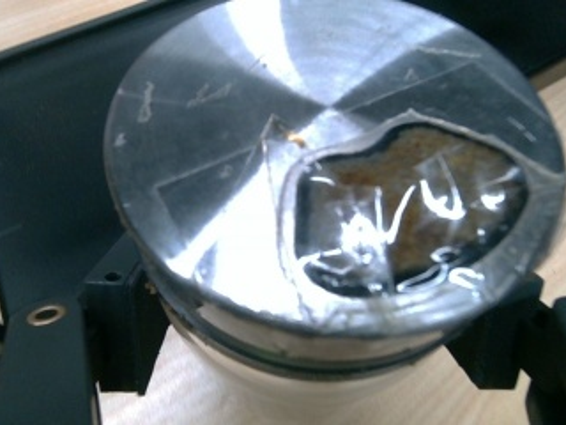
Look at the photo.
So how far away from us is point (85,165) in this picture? Depth: 189 mm.
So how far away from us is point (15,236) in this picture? Depth: 165 mm.
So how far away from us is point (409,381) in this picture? Depth: 148 mm.
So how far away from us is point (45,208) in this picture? Depth: 174 mm.
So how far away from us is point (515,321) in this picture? Depth: 75 mm.
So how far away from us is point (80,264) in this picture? Depth: 159 mm.
